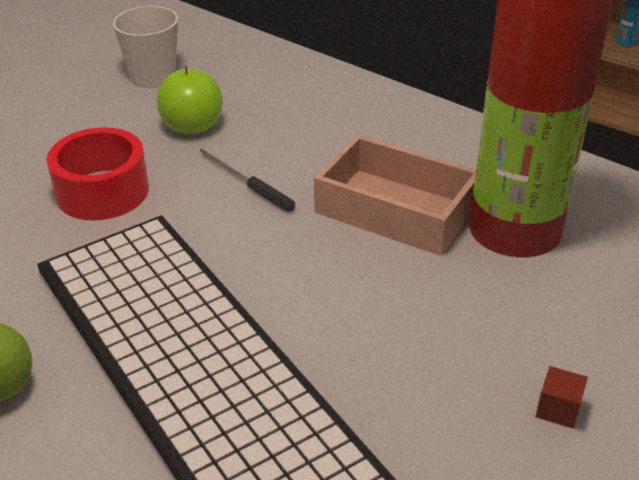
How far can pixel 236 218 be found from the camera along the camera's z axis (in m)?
0.912

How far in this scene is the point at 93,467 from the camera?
67.8 centimetres

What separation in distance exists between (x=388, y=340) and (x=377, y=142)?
0.241 meters

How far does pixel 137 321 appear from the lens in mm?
775

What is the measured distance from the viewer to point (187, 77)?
3.263 feet

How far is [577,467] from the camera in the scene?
2.230ft

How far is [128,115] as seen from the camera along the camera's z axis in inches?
41.86

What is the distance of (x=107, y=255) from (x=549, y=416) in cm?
41.3

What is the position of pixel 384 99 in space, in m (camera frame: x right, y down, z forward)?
(0.075, -0.163, 1.083)

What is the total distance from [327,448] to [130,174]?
1.210 ft

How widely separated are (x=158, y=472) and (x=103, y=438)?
0.186 ft

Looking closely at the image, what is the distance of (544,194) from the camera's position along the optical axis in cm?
81.8

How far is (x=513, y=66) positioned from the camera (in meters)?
0.753

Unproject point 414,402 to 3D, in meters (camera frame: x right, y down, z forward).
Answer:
(0.075, 0.129, 0.727)

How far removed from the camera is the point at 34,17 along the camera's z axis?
1265 millimetres

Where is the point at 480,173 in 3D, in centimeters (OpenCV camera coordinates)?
(14.5, -6.0, 84.3)
